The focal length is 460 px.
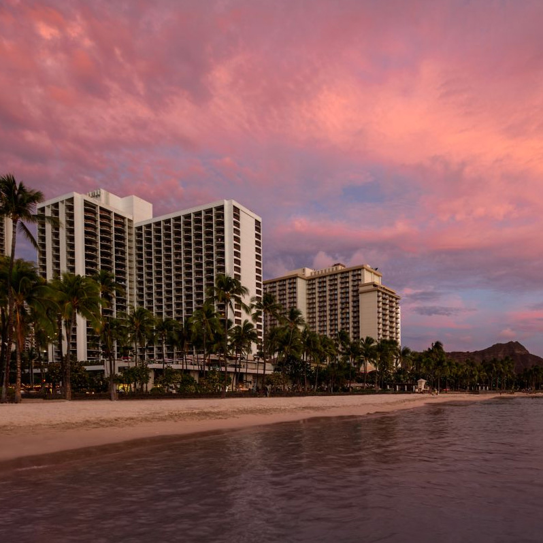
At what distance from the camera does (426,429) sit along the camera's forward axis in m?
33.8

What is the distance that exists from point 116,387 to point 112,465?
5134cm

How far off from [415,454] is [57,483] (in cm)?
1528

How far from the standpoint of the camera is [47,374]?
7788 centimetres

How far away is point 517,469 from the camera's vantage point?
1844 cm

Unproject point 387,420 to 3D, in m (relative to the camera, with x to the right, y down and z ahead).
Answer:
(10.58, 13.56, 42.22)

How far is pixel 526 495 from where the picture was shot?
46.8ft

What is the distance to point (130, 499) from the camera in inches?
515

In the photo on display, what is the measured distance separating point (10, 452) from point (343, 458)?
555 inches

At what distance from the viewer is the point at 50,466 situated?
17281mm

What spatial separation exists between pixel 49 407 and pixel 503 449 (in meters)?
29.2

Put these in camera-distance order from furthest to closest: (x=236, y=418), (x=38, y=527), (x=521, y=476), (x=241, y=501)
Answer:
(x=236, y=418)
(x=521, y=476)
(x=241, y=501)
(x=38, y=527)

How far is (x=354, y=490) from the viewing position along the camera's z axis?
14.5m

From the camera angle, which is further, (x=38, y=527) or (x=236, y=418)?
(x=236, y=418)

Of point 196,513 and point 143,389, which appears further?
point 143,389

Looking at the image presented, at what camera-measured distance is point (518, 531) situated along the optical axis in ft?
35.9

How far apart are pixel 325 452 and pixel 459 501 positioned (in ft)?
29.7

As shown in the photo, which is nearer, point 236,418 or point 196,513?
point 196,513

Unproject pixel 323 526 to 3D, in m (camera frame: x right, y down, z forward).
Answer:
(1.25, 6.13, 11.13)

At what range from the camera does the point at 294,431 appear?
31.5 metres

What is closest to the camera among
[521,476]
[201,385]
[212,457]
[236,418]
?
[521,476]

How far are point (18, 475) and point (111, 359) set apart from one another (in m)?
45.5

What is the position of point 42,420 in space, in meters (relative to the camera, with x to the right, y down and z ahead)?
(-13.57, 8.85, 27.44)
